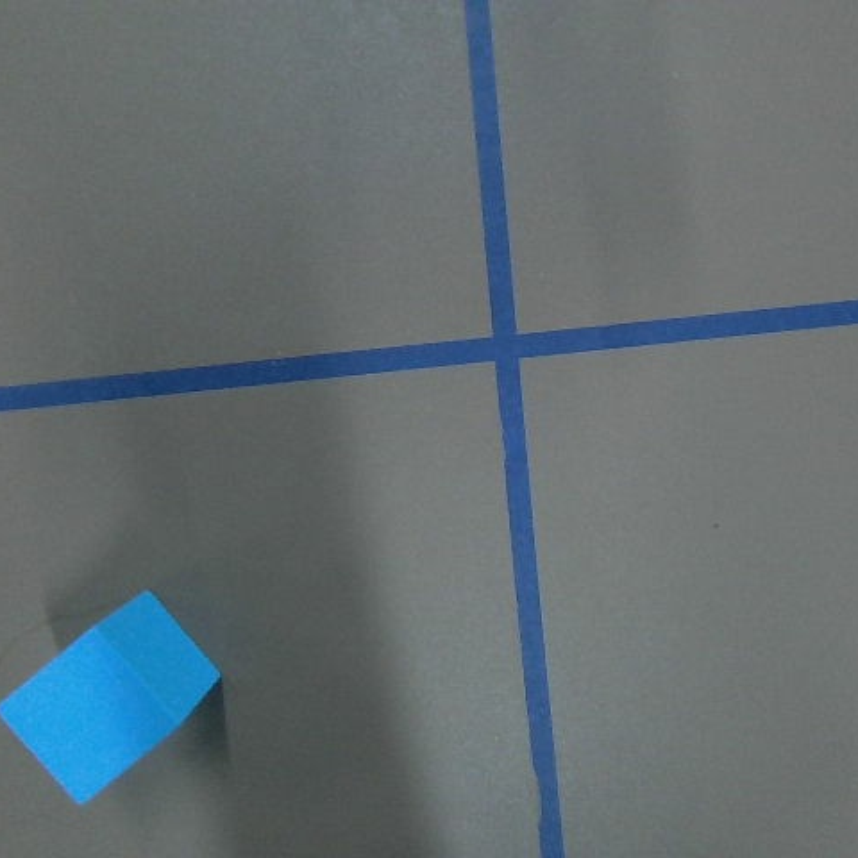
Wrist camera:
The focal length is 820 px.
Grasp planning: width of the blue block located at [108, 698]?
(A) 1.9 inches
(B) 3.7 inches
A
distance camera the blue block located at [108, 698]
(A) 3.0 inches
(B) 11.7 inches
(C) 1.5 inches
(D) 5.9 inches
B
